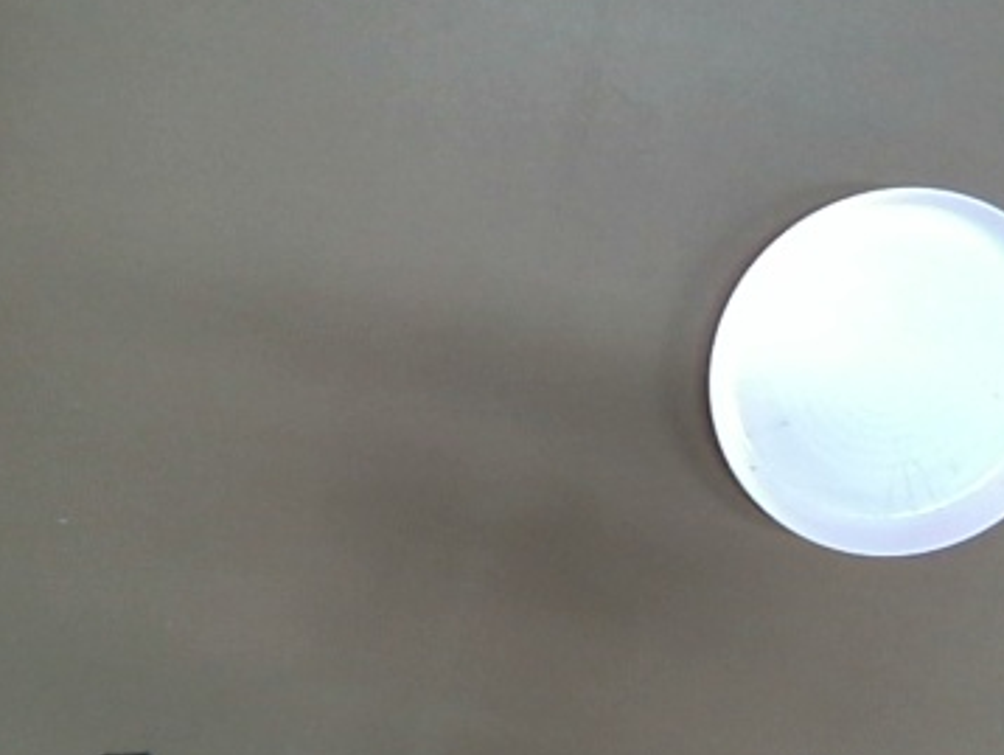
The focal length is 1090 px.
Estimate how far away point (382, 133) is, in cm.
52.7
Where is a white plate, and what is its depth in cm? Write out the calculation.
Location: (901, 341)
Opposite edges: (898, 189), (898, 554)
Size in the image = 554 − 189 = 365 px
Actual size ≈ 18.7 cm
Depth = focal length × actual size / size in the image = 1090 × 18.7 / 365 = 55.8 cm
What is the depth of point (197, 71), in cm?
52.2
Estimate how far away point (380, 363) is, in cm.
55.4
